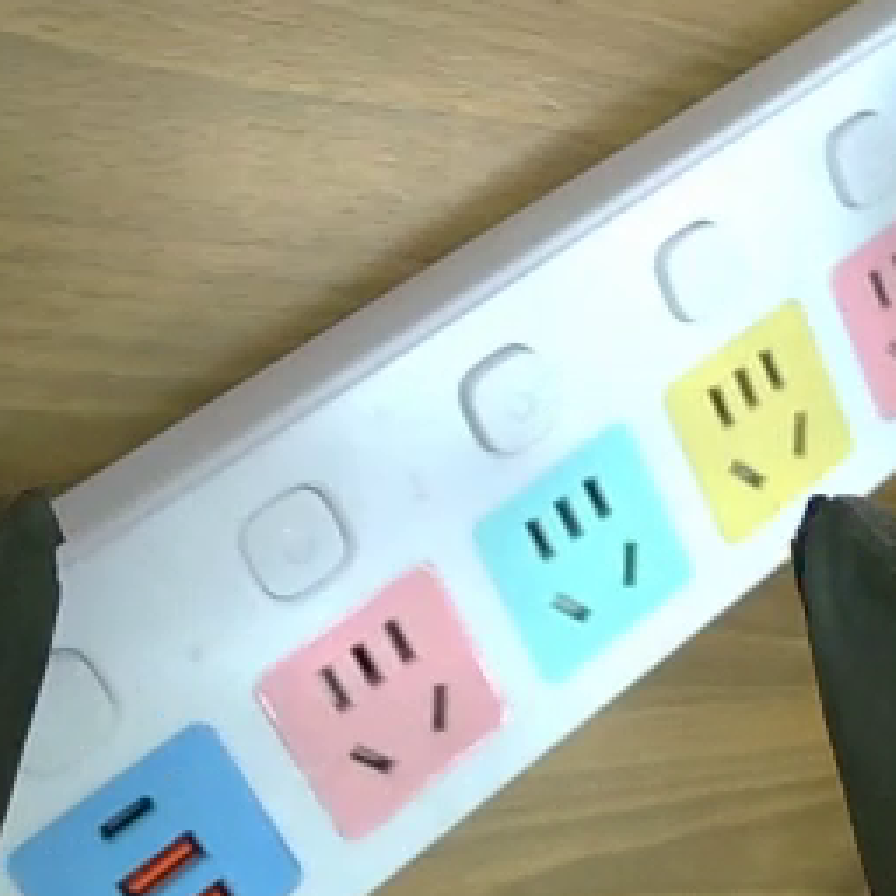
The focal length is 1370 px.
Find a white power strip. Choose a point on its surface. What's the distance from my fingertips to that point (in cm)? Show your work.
Where the fingertips would meet: at (428, 523), depth: about 14.9 cm
White power strip: at (397, 561), depth: about 21.4 cm
Forward = object depth - fingertip depth = 21.4 - 14.9 = 6.5 cm
Right of the fingertips: about -0.7 cm
Down from the fingertips: about 1.3 cm
Distance = sqrt(forward^2 + right^2 + down^2) = sqrt(6.5^2 + (-0.7)^2 + 1.3^2) = 6.7 cm
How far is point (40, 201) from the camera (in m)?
0.212
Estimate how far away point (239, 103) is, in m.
0.225
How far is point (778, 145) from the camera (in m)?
0.240
